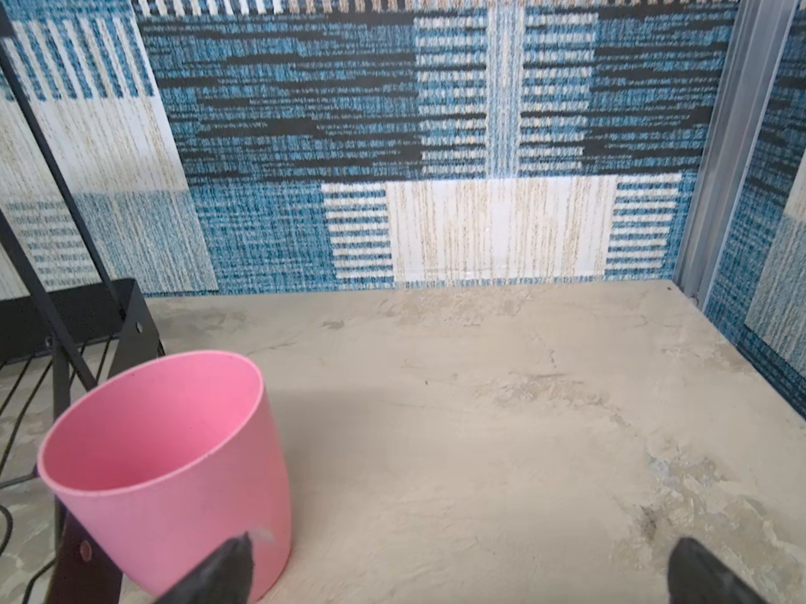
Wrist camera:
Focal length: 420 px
Relative to the gripper, how far over to the left or right is the opaque pink tumbler at (163, 505)? (in mm) Format: JSON Positive means right. -> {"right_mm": -113}
What depth would a depth sensor at the camera report for the opaque pink tumbler at (163, 505)? (in mm) Format: JSON -> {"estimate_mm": 160}
